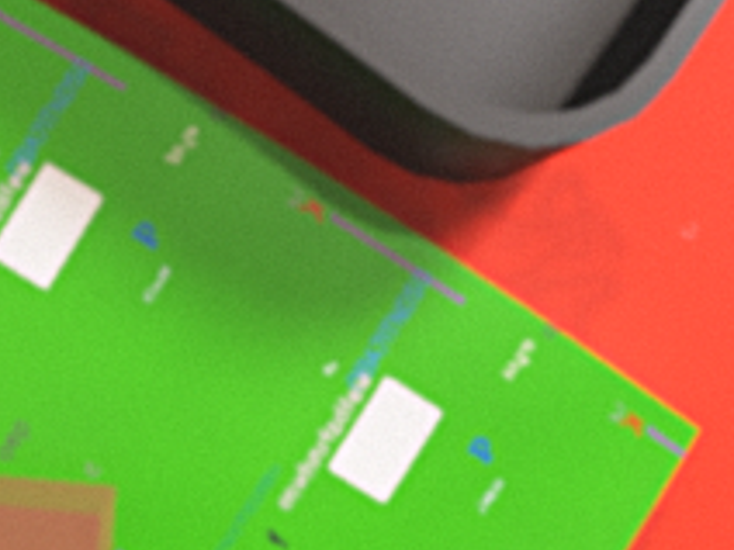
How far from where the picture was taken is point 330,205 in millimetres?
146

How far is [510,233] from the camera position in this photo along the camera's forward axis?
0.538 feet

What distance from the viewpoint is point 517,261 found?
164 mm

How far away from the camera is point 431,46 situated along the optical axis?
0.160 meters

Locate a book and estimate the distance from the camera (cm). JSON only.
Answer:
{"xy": [5, 295], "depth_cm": 13.9}
